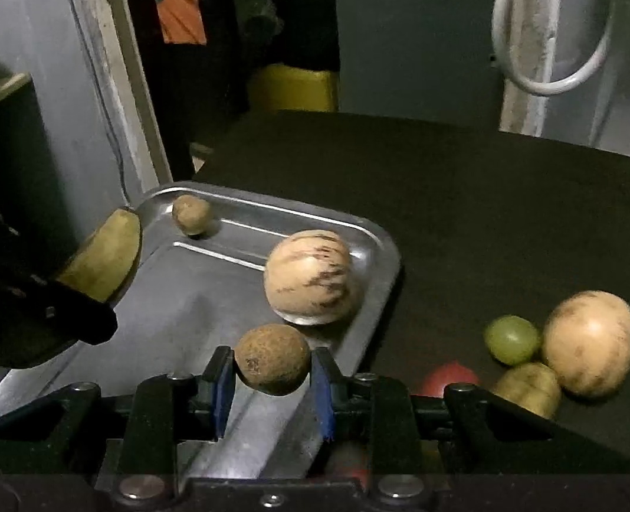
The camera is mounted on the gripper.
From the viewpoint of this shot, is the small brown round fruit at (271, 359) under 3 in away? No.
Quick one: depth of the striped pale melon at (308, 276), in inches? 8.3 in.
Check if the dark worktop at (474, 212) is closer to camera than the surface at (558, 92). Yes.
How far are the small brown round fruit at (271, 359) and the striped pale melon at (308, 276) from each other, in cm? 8.1 cm.
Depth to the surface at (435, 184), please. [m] 0.340 m.
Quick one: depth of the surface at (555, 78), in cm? 56.4 cm.
